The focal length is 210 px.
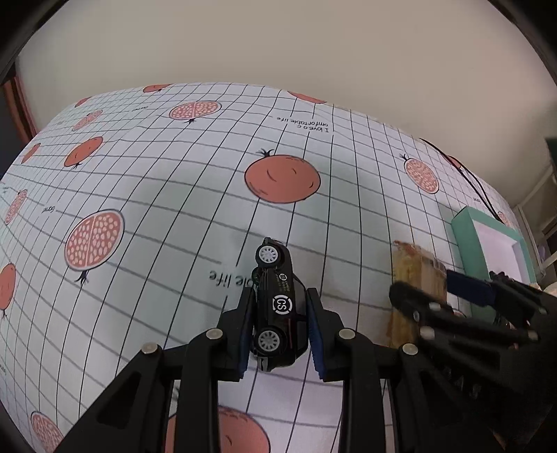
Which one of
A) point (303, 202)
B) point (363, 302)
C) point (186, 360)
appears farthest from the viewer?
point (303, 202)

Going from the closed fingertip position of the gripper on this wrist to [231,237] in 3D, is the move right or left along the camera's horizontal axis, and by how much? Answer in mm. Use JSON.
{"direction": "left", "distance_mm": 33}

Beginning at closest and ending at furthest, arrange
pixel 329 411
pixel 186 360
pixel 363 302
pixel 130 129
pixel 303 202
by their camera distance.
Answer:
pixel 186 360 < pixel 329 411 < pixel 363 302 < pixel 303 202 < pixel 130 129

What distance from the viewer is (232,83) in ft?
0.961

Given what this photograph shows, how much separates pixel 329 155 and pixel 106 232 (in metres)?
0.230

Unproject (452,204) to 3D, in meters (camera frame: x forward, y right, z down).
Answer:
(0.215, 0.237, -0.048)

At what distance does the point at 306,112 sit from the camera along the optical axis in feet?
0.842

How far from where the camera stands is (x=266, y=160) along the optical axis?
19.6 cm

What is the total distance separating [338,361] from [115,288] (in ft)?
0.482

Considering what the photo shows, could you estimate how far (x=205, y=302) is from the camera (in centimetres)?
12.5

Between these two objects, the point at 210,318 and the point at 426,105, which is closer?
the point at 210,318

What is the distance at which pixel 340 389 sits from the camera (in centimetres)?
10.5

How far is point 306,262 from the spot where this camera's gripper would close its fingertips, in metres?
0.032

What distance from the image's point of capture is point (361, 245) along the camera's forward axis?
0.160 m

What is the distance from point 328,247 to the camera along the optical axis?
156 mm

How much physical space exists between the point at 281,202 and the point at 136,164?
15.7cm

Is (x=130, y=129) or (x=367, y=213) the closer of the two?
(x=367, y=213)

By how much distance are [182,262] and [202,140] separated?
14.2 centimetres

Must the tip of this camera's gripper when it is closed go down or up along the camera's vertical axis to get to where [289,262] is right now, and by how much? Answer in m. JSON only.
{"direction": "up", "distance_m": 0.023}

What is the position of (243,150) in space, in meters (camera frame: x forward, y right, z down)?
(0.201, -0.034, -0.090)

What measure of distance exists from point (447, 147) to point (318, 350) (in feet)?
1.587

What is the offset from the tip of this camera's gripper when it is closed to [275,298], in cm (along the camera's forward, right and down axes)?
(-3.1, -0.1, -0.7)

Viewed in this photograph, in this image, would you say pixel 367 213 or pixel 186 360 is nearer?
pixel 186 360

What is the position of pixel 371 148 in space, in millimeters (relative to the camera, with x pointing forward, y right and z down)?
(238, 121, -117)

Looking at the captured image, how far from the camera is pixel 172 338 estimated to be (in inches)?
4.31

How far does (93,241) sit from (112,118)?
0.254 m

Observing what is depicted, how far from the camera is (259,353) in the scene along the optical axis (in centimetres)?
8.9
